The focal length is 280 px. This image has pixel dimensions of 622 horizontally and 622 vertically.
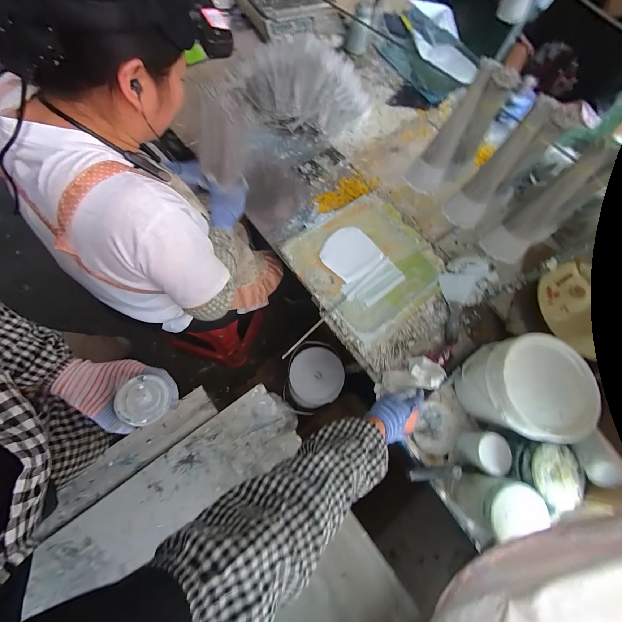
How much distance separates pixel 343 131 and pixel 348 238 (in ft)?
1.391

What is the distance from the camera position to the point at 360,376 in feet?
3.347

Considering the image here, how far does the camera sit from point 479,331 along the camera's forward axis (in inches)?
30.68

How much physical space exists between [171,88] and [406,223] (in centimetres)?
65.8

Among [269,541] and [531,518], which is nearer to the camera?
[269,541]

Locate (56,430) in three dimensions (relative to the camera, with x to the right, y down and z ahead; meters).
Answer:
(-0.439, 0.206, 0.477)

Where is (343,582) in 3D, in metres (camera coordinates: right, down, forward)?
(0.062, 0.525, 0.533)

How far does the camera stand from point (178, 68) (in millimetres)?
399

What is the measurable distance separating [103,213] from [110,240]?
0.123 feet

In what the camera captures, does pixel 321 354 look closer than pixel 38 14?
No

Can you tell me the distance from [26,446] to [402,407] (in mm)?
470

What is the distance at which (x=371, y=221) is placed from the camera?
2.719 ft

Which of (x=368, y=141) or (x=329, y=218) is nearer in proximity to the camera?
(x=329, y=218)

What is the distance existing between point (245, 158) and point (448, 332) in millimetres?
797

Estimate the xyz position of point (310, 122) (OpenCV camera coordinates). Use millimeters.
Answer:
(-1, -599, 878)

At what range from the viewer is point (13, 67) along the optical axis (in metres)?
0.323

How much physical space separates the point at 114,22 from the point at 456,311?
2.689ft

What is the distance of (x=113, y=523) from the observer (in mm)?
527

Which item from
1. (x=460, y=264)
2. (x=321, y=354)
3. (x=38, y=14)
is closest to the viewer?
(x=38, y=14)

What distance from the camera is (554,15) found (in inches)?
36.04

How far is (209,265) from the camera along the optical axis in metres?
0.511

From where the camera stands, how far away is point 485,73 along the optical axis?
1.601 ft

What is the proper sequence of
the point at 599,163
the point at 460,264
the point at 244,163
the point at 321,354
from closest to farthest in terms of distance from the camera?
1. the point at 599,163
2. the point at 460,264
3. the point at 244,163
4. the point at 321,354
